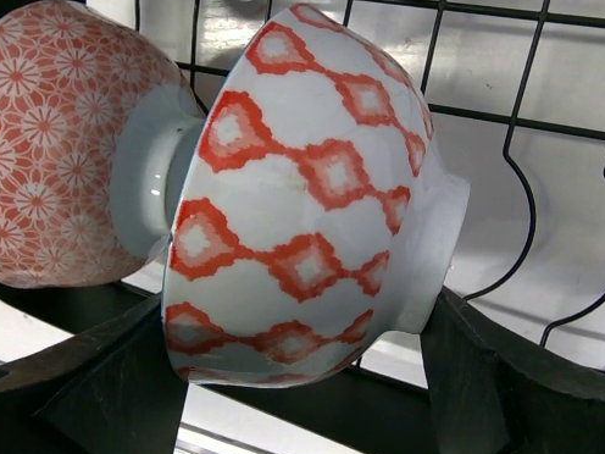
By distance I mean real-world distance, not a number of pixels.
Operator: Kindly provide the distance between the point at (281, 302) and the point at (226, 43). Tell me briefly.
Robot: Just about 171mm.
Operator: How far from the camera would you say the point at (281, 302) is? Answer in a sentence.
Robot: It's roughly 104mm from the lens.
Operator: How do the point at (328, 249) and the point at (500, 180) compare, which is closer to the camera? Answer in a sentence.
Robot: The point at (328, 249) is closer.
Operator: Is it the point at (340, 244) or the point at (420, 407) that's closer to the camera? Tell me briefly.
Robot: The point at (340, 244), I think.
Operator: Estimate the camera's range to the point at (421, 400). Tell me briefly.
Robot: Maybe 213mm.
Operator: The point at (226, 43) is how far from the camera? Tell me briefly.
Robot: Somewhere near 235mm.
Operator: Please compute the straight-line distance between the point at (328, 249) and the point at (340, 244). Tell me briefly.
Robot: 3mm
